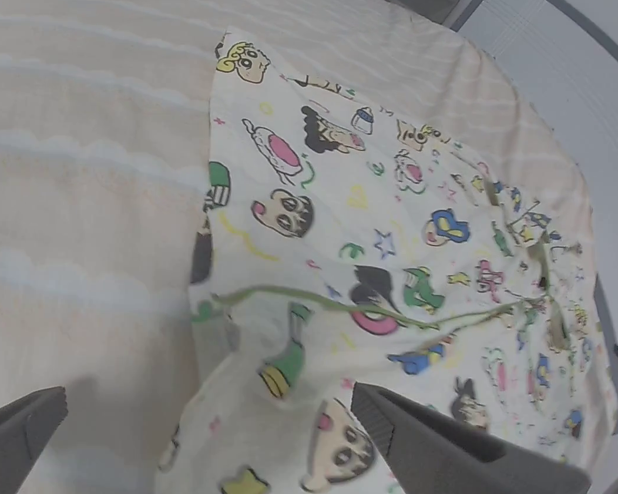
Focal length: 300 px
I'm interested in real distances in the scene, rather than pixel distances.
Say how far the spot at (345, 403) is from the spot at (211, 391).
Around 72 mm.
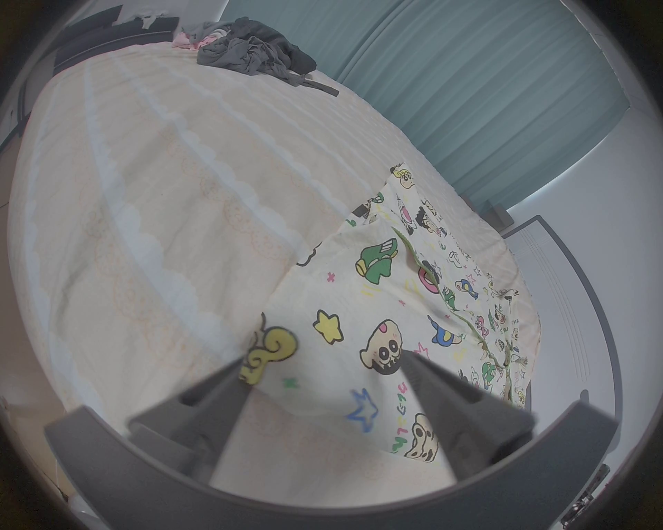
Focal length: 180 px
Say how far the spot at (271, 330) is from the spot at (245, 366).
Around 23 mm.
